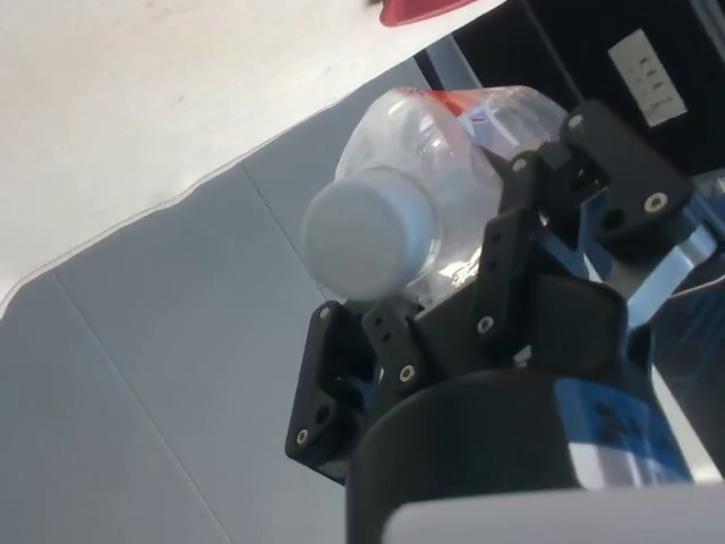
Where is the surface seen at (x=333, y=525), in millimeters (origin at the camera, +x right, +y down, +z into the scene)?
(-56, 430, 1237)

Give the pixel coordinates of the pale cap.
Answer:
(368, 232)

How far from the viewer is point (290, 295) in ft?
4.043

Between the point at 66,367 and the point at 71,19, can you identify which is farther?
the point at 66,367

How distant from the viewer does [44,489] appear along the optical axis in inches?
44.16

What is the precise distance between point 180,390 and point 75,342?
0.612 ft

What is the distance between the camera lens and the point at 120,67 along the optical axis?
0.353 meters

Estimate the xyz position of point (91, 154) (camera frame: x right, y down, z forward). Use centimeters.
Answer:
(-17.7, -8.4, 44.8)

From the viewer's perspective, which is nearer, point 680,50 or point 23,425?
point 23,425

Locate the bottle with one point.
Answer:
(453,136)

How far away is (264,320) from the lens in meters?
1.219

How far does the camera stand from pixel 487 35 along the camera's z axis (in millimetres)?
2290

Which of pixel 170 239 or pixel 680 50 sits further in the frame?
pixel 680 50

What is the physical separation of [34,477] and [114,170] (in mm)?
805

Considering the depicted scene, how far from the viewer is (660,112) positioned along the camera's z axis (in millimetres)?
2379

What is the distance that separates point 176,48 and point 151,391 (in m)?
0.891

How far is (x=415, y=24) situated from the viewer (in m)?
0.641

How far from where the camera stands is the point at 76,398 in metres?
1.137

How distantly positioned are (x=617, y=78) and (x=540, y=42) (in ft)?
0.969
